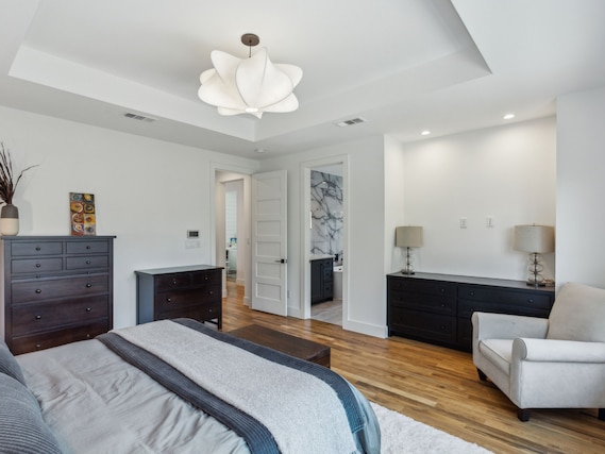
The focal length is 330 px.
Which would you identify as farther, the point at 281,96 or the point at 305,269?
the point at 305,269

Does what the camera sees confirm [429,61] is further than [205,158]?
No

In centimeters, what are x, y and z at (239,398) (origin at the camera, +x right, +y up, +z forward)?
(-25, -68, 132)

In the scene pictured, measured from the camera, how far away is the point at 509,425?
2.23m

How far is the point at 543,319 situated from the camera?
112 inches

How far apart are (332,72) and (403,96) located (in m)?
0.66

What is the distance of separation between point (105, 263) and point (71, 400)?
2260 millimetres

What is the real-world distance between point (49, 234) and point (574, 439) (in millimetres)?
4589

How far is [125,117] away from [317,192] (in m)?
4.04

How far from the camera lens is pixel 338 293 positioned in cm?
624

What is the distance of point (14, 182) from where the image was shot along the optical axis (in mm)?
3112

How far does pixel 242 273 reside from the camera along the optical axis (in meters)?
7.64

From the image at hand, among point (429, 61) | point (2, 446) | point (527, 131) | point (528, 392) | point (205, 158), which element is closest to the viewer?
point (2, 446)

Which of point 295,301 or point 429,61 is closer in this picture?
point 429,61

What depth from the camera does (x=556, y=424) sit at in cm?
225

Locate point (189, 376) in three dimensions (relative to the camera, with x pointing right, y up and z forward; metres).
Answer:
(-0.51, -0.68, 1.50)

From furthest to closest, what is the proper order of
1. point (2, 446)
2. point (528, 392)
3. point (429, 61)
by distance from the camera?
point (429, 61) → point (528, 392) → point (2, 446)

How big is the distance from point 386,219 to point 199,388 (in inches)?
123

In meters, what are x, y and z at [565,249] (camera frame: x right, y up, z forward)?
(2.25, -0.19, 2.89)

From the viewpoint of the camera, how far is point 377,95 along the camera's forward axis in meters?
3.11

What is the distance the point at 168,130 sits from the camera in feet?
12.4

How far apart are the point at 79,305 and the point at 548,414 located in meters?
3.99

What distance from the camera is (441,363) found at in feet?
10.7
